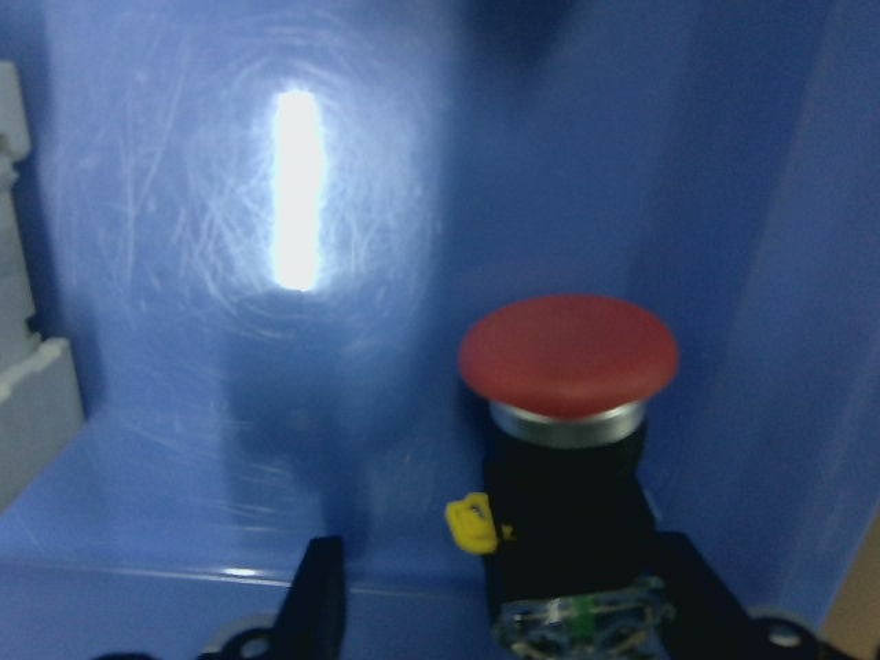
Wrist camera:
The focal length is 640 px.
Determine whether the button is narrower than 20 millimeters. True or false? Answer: False
